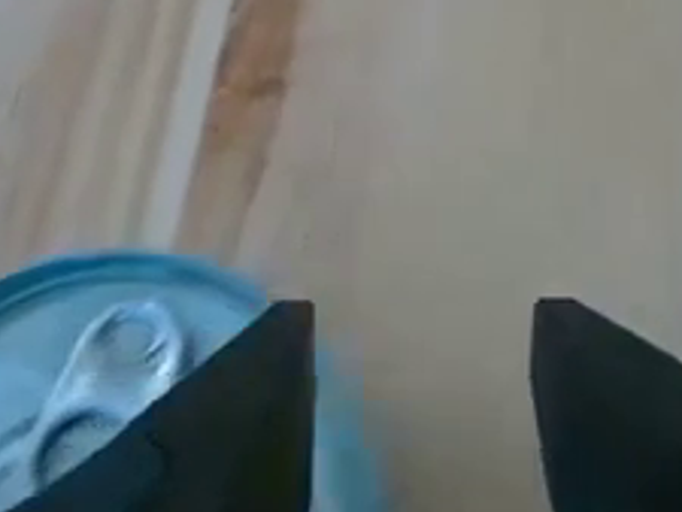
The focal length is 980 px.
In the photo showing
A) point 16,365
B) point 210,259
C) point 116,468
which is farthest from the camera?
point 210,259

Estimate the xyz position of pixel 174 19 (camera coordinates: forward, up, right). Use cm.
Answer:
(20.6, 5.1, -3.6)

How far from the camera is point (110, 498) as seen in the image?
0.210 ft

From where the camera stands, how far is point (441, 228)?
6.63 inches

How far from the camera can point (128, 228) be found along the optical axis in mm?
186

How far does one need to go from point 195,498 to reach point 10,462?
9.2cm

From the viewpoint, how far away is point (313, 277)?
17.1cm

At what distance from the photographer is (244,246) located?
0.177m

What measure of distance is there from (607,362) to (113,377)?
8.3 cm

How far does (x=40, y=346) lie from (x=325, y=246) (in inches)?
1.98

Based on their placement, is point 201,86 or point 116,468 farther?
point 201,86

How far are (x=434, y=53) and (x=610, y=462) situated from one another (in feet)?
0.376

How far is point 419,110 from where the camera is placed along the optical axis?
180 mm

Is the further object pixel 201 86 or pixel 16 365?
pixel 201 86

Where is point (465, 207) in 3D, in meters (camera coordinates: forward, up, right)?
(0.169, 0.009, 0.021)

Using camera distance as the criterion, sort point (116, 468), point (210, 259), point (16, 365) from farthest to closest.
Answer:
1. point (210, 259)
2. point (16, 365)
3. point (116, 468)

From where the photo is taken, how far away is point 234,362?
88 millimetres

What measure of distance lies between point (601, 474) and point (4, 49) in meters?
0.175

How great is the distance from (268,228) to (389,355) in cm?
3.4

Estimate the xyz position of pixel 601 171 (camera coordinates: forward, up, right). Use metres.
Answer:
(0.165, 0.015, 0.044)

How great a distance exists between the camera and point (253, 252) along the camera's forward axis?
0.176m

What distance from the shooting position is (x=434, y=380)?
6.19 inches

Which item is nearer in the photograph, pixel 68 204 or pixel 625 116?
pixel 625 116
